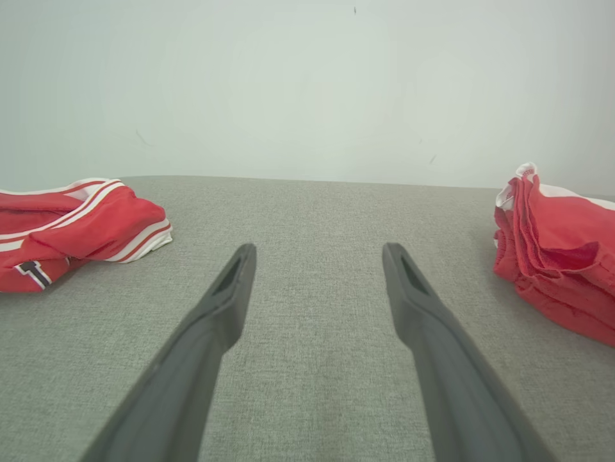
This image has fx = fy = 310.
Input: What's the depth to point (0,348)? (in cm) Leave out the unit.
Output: 20.7
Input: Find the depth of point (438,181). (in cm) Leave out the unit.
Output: 65.5
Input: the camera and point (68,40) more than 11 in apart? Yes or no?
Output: yes
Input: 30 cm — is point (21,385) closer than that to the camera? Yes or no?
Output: yes
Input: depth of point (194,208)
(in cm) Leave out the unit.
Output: 37.5
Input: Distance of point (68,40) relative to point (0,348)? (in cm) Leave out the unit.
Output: 57.0
